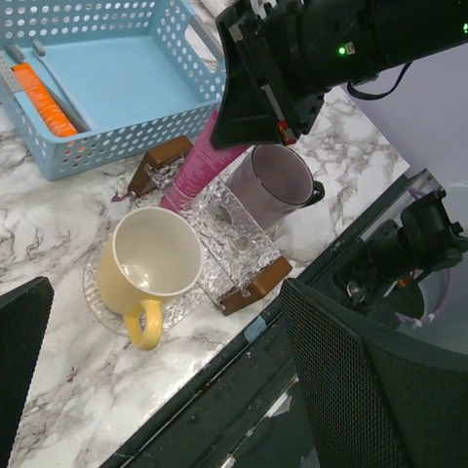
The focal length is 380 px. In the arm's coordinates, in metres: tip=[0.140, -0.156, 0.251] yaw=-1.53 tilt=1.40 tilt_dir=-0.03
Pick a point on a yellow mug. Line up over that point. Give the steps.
Yellow mug: at (153, 258)
Spot straight below the gripper: (72, 380)
Error right in the picture: about 0.059 m
Error up in the picture: about 0.116 m
Picture right, in the arm's axes = (cos(yaw), sin(yaw)) = (cos(-1.53), sin(-1.53)) = (0.041, -0.999)
Picture up, in the arm's axes = (-sin(yaw), cos(yaw)) = (0.999, 0.041)
Move = error right * picture right + error up * picture up = 0.059 * (0.041, -0.999) + 0.116 * (0.999, 0.041) = (0.118, -0.054) m
Goal = tip + move = (0.140, -0.156) + (0.118, -0.054) = (0.258, -0.210) m
Distance to move = sqrt(0.118^2 + (-0.054)^2) = 0.130 m
Lined up to begin with (within 0.02 m)? 0.130 >= 0.02, so no
